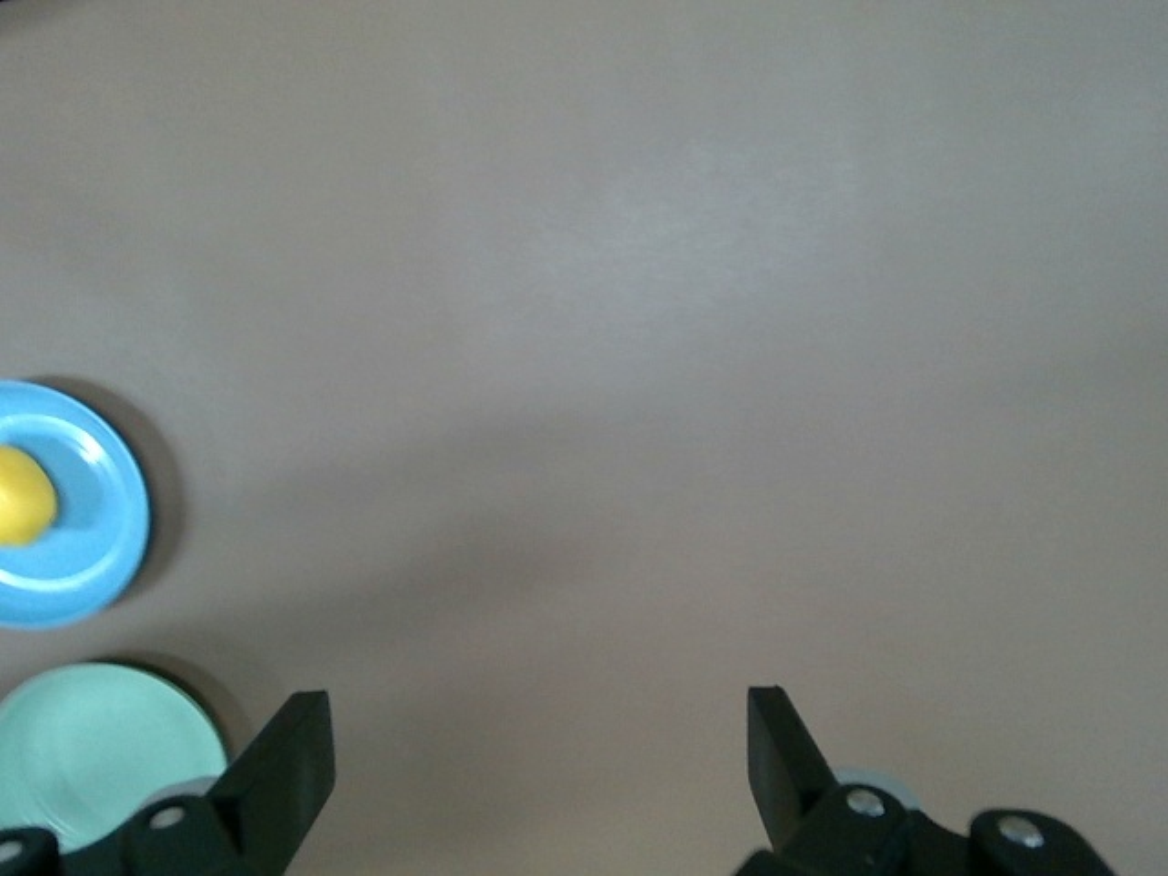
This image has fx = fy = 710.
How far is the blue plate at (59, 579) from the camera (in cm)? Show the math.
Actual size: about 18.1 cm
Opposite edges: (74, 400), (74, 621)
Apparent size = 621 - 400 = 221 px
Depth = focal length * actual size / apparent size = 710 * 18.1 / 221 = 58.1 cm
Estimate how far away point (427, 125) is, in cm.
52.9
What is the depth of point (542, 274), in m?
0.547
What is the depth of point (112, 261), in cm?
54.2
